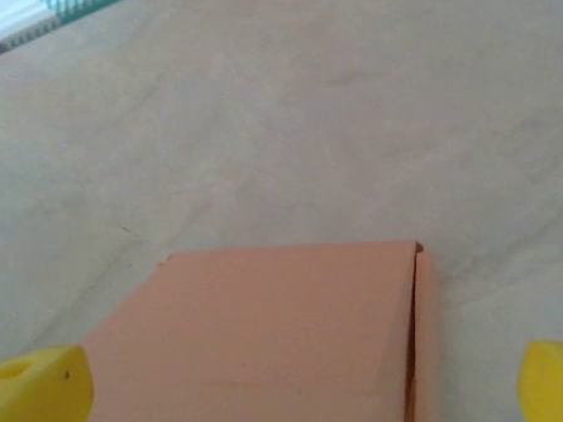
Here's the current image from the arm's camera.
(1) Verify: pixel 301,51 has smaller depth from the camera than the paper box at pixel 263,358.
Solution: No.
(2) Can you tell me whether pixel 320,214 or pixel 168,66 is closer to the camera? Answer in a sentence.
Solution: Of pixel 320,214 and pixel 168,66, the shallower in depth is pixel 320,214.
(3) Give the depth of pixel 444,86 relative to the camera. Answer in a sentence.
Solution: In this image, the depth of pixel 444,86 is roughly 0.299 m.
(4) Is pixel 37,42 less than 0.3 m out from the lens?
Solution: No.
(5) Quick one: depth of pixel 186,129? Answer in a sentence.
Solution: The estimated depth of pixel 186,129 from the camera is 0.378 m.
